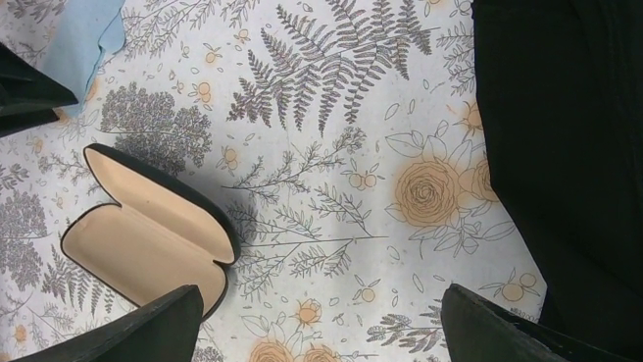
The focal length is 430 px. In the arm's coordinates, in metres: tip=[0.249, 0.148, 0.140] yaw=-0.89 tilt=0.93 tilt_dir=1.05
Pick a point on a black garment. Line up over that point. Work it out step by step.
Black garment: pixel (604, 73)
Where the gripper would land: (414, 261)
Gap right in the image ≈ 0.100 m
Gap up in the image ≈ 0.098 m
Image right, in the arm's axes = (cos(yaw), sin(yaw)) = (cos(-0.89), sin(-0.89)) = (0.629, -0.777)
Image up, in the arm's axes = (-sin(yaw), cos(yaw)) = (0.777, 0.629)
Move = gap right · image right + gap up · image up = 0.100 · (0.629, -0.777) + 0.098 · (0.777, 0.629) = (0.139, -0.016) m
New position = tip + move = (0.249, 0.148) + (0.139, -0.016) = (0.388, 0.132) m
Length of the move = √(0.139² + (-0.016)²) = 0.140 m
Lined up to begin with (within 0.02 m)? 0.140 ≥ 0.02, so no
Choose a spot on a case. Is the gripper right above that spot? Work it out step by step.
Case: pixel (154, 242)
Where the gripper would land: (414, 261)
Gap right in the image ≈ -0.214 m
Gap up in the image ≈ 0.010 m
Image right, in the arm's axes = (cos(yaw), sin(yaw)) = (cos(-0.89), sin(-0.89)) = (0.629, -0.777)
Image up, in the arm's axes = (-sin(yaw), cos(yaw)) = (0.777, 0.629)
Move = gap right · image right + gap up · image up = -0.214 · (0.629, -0.777) + 0.010 · (0.777, 0.629) = (-0.127, 0.173) m
New position = tip + move = (0.249, 0.148) + (-0.127, 0.173) = (0.122, 0.321) m
Length of the move = √((-0.127)² + 0.173²) = 0.215 m
Lined up (within 0.02 m)? 0.215 ≥ 0.02, so no
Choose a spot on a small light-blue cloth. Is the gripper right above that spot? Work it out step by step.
Small light-blue cloth: pixel (87, 38)
Where the gripper would land: (414, 261)
Gap right in the image ≈ -0.299 m
Gap up in the image ≈ 0.197 m
Image right, in the arm's axes = (cos(yaw), sin(yaw)) = (cos(-0.89), sin(-0.89)) = (0.629, -0.777)
Image up, in the arm's axes = (-sin(yaw), cos(yaw)) = (0.777, 0.629)
Move = gap right · image right + gap up · image up = -0.299 · (0.629, -0.777) + 0.197 · (0.777, 0.629) = (-0.035, 0.356) m
New position = tip + move = (0.249, 0.148) + (-0.035, 0.356) = (0.214, 0.504) m
Length of the move = √((-0.035)² + 0.356²) = 0.358 m
Lined up (within 0.02 m)? 0.358 ≥ 0.02, so no
